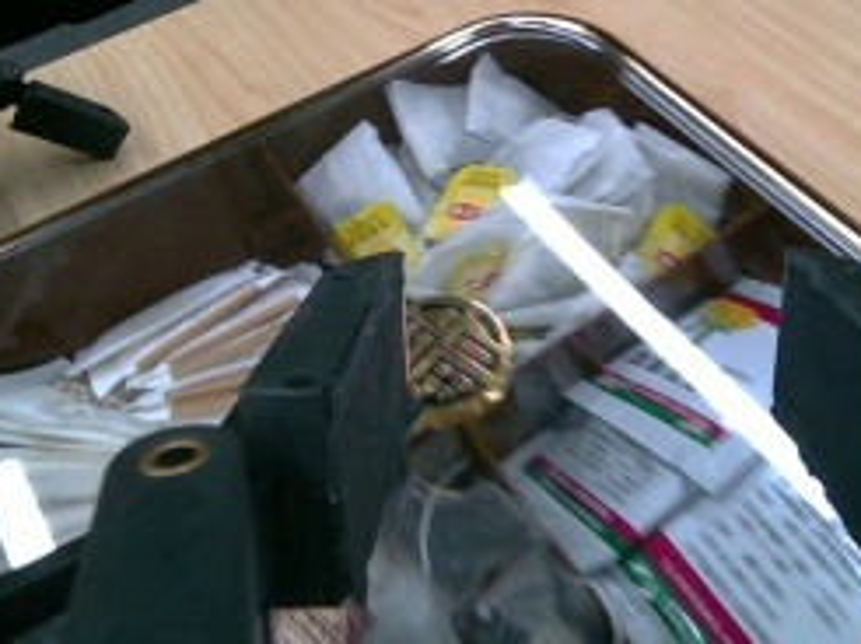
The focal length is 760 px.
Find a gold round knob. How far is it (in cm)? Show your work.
Position in the image: (456, 351)
Edge pixels: (460, 299), (460, 425)
Size in the image = 425 - 299 = 126 px
Actual size ≈ 3.1 cm
Depth = focal length × actual size / size in the image = 760 × 3.1 / 126 = 18.7 cm
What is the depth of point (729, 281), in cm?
26.0
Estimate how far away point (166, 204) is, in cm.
25.3
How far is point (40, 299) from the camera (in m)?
0.24
